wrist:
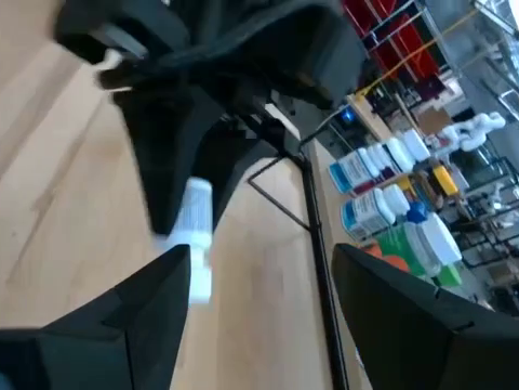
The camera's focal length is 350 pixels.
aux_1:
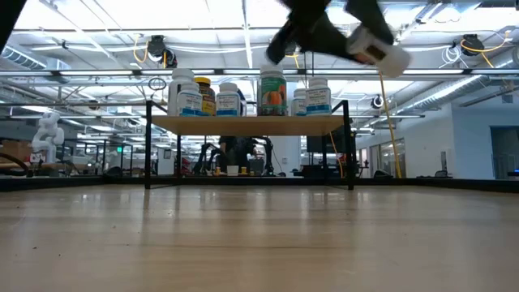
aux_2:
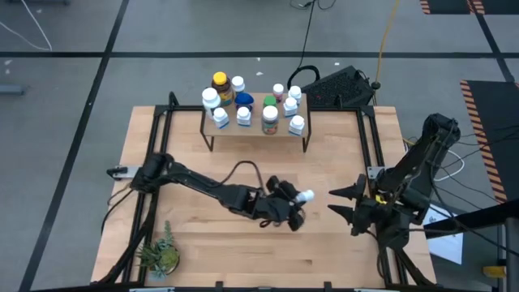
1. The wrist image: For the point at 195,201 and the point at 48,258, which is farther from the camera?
the point at 48,258
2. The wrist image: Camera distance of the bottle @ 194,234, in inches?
7.2 in
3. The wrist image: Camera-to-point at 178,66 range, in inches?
6.2 in
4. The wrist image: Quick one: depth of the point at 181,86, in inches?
6.4 in
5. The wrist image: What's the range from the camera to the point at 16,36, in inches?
15.0 in
